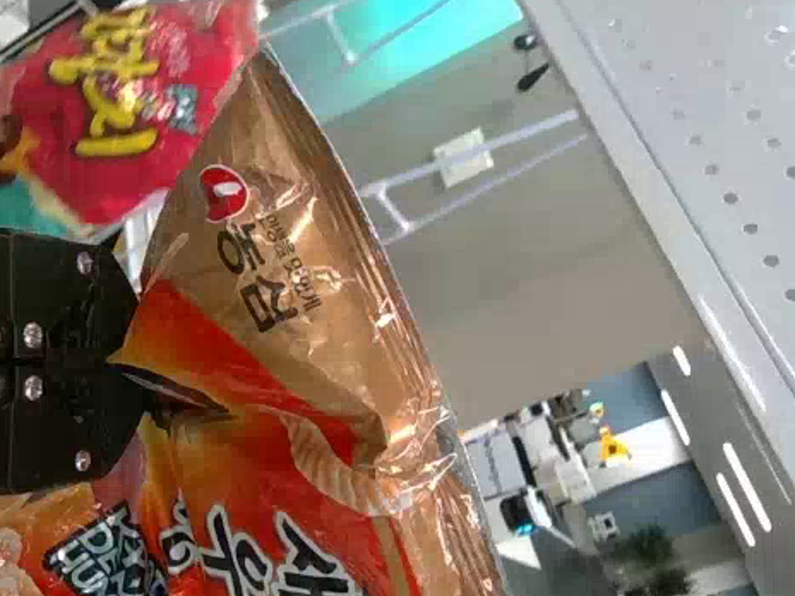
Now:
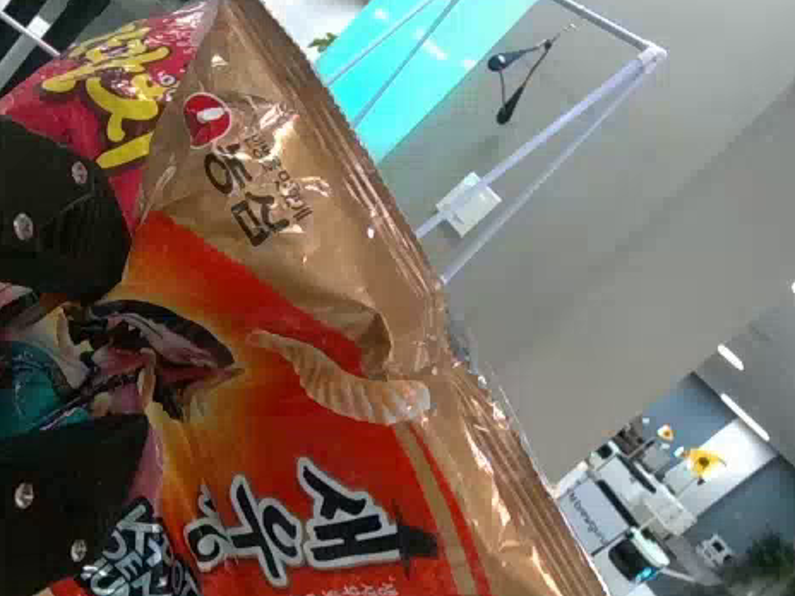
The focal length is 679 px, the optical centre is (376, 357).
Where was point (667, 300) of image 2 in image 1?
[612, 305]
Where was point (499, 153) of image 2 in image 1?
[509, 120]
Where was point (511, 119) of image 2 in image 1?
[531, 89]
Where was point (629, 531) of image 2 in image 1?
[525, 489]
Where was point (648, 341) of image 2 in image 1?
[585, 335]
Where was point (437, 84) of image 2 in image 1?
[478, 27]
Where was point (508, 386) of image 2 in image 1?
[443, 338]
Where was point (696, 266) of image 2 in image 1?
[648, 283]
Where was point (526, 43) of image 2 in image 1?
hidden
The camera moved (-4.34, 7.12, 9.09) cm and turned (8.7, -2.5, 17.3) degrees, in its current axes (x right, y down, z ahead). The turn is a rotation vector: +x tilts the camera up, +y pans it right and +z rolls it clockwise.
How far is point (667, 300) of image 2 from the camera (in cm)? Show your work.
Match in image 1: (612, 305)
Lens distortion: small
With the camera's turn undone = (612, 305) rotated by (-8.7, 2.5, -17.3) degrees = (632, 334)
Shift in x = 632 − 667 = -35 px
Pixels from centre = 632 − 376 = 256 px
Depth = (focal length × move right − pixels from centre × move ahead) ÷ shift = (679 × (-4.34) − 256 × 9.09) ÷ (-35) = (-2946.86 − 2327.04) ÷ (-35) = -5273.9 ÷ (-35) = 150.7 cm
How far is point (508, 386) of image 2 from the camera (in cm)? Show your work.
Match in image 1: (443, 338)
Lens distortion: small
With the camera's turn undone = (443, 338) rotated by (-8.7, 2.5, -17.3) degrees = (480, 416)
Shift in y = 416 − 386 = 30 px
Pixels from centre = 416 − 357 = 59 px
Depth = (focal length × move down − pixels from centre × move ahead) ÷ shift = (679 × 7.12 − 59 × 9.09) ÷ 30 = (4834.48 − 536.31) ÷ 30 = 4298.17 ÷ 30 = 143.3 cm
